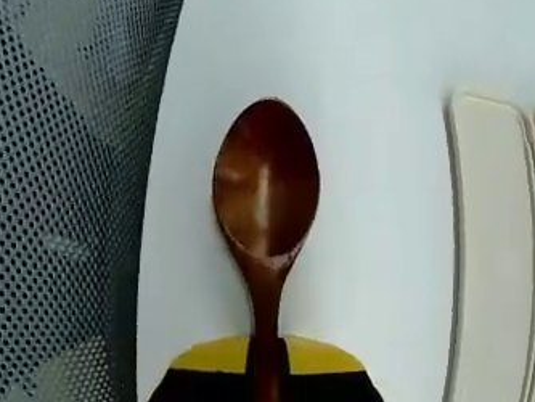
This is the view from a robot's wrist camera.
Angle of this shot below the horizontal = 78°
